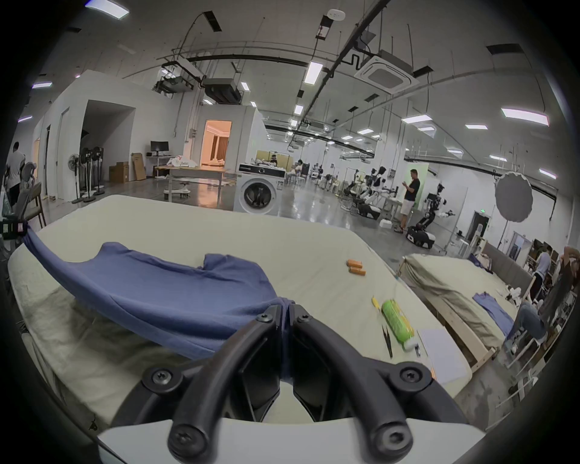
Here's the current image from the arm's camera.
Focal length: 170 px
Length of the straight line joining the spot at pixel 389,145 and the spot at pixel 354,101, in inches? Approximately 133.6 inches.
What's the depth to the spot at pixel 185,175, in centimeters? The camera is 187.3 centimeters from the spot at pixel 185,175.
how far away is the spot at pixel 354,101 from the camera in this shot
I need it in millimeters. Roughly 6655 millimeters from the viewpoint.
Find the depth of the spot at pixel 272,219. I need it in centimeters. Around 106.7 centimeters.
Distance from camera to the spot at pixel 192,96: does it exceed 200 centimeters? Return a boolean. True
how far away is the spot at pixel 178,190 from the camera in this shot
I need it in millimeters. Estimated at 2802 millimeters.
